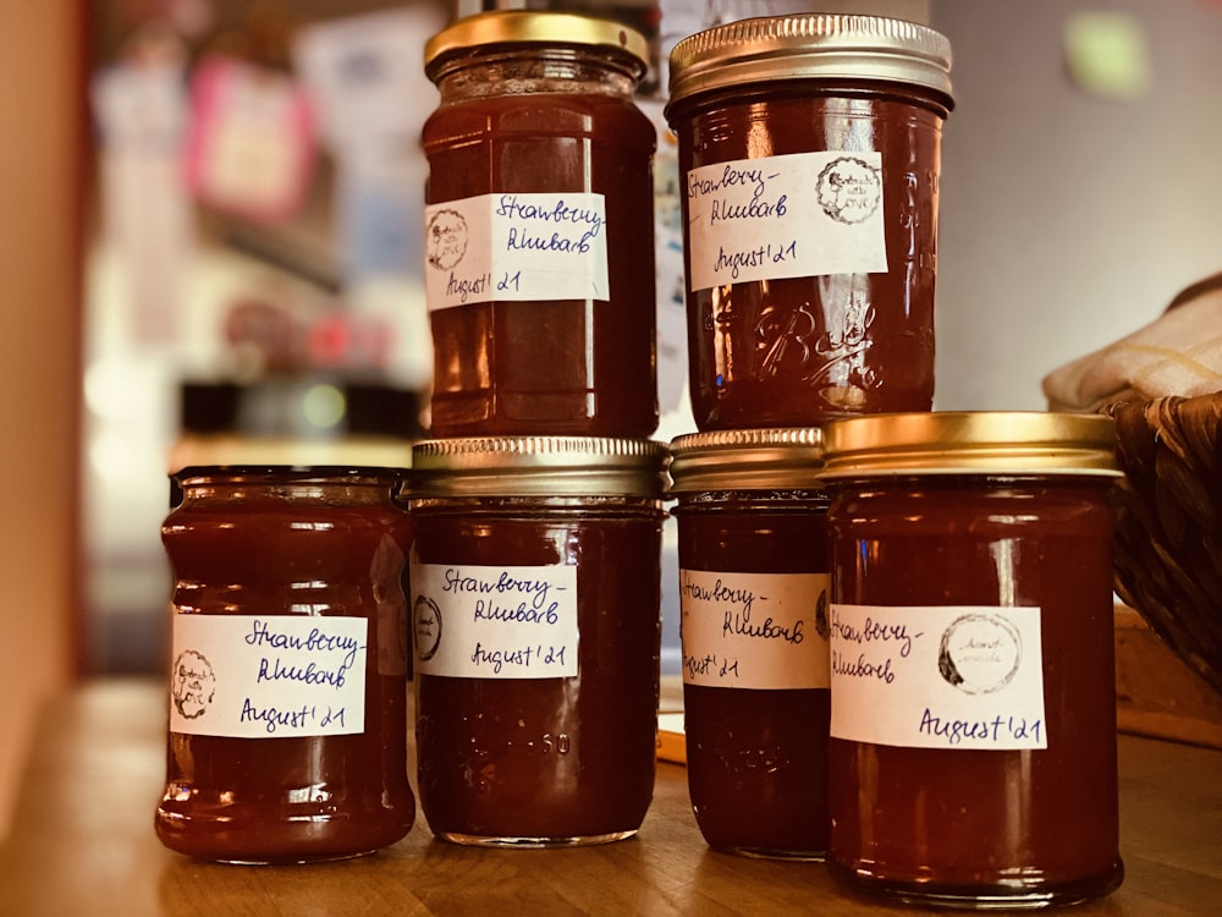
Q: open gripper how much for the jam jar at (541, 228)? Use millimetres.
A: 69 mm
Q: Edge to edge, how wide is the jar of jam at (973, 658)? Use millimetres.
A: 71 mm
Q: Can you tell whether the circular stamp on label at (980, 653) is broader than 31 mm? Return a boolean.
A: false
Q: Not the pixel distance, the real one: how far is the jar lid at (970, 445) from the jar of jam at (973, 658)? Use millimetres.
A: 54 mm
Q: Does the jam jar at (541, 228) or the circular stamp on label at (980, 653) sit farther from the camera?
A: the jam jar
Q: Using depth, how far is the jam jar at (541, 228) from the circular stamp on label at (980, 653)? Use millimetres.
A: 201 mm
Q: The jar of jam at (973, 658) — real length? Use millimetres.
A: 126 mm
